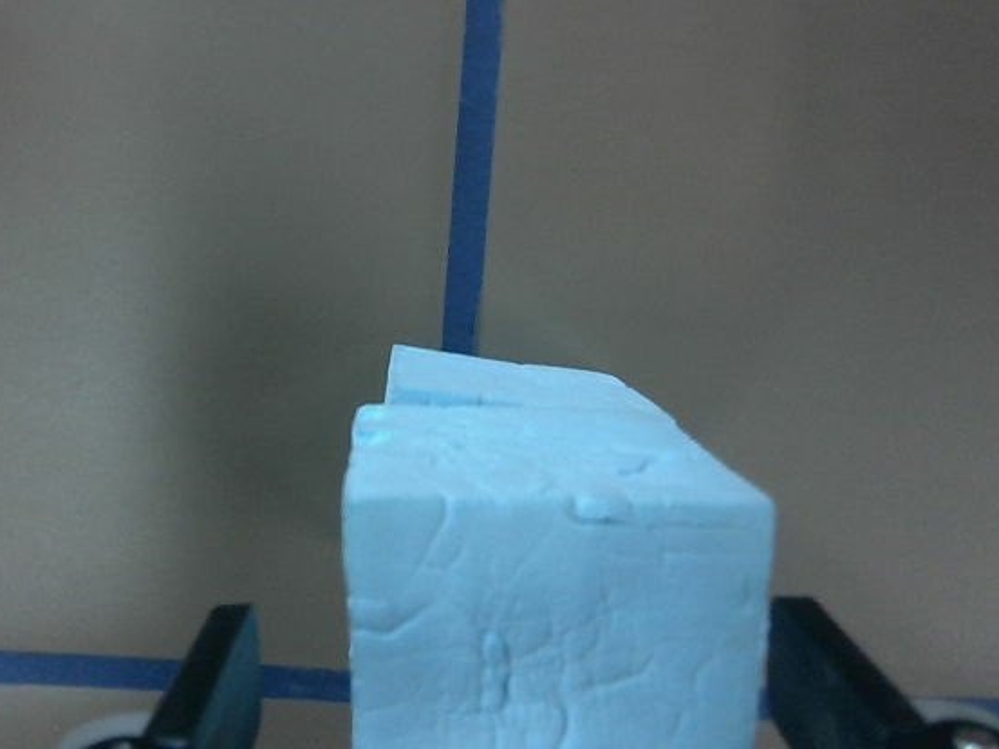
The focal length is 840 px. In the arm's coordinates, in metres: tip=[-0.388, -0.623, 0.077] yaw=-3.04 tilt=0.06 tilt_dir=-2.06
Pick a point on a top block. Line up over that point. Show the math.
Top block: at (553, 587)
Where the gripper would land: (507, 619)
Offset right in the picture ≈ 0.002 m
Offset up in the picture ≈ 0.022 m
Picture right, in the arm's axes = (cos(yaw), sin(yaw)) = (cos(-3.04), sin(-3.04)) = (-0.995, -0.101)
Picture up, in the arm's axes = (-sin(yaw), cos(yaw)) = (0.101, -0.995)
Move = offset right × picture right + offset up × picture up = 0.002 × (-0.995, -0.101) + 0.022 × (0.101, -0.995) = (0.000, -0.022) m
Goal = tip + move = (-0.388, -0.623) + (0.000, -0.022) = (-0.388, -0.645) m
Distance to move = √(0.000² + (-0.022)²) = 0.022 m
Already lined up (within 0.02 m)? 0.022 ≥ 0.02, so no
